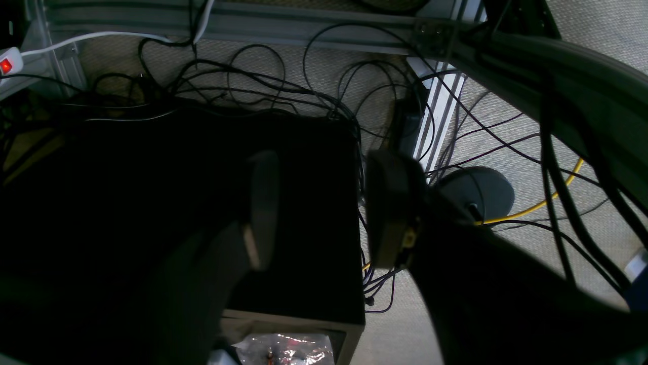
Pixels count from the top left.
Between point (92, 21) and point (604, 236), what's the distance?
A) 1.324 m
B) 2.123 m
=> A) 1.324 m
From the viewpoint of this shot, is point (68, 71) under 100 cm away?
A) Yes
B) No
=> A) Yes
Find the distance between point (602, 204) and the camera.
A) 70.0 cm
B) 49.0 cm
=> A) 70.0 cm
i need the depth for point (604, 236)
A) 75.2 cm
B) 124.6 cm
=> A) 75.2 cm
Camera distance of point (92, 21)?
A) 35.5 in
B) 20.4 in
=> B) 20.4 in
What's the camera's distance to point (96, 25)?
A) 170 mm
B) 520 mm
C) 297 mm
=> B) 520 mm
